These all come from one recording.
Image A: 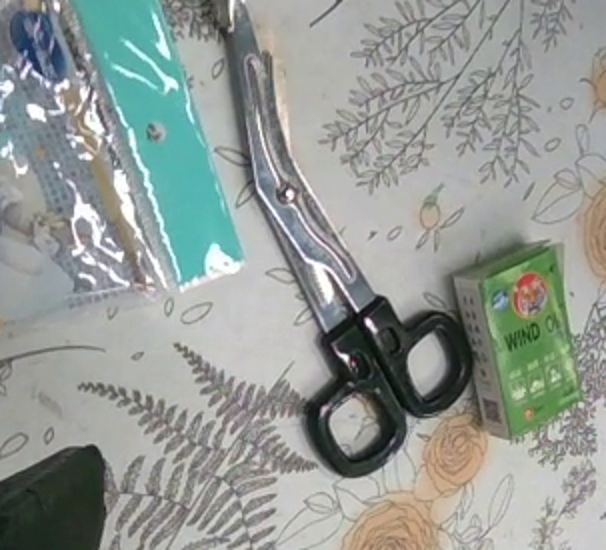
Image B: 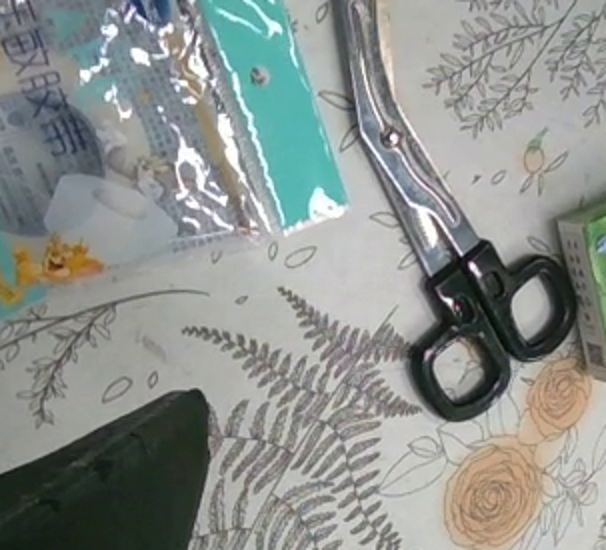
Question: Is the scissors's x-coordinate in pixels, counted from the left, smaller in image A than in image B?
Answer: Yes.

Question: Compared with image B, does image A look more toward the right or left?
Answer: Right.

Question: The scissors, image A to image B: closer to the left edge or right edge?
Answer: Right edge.

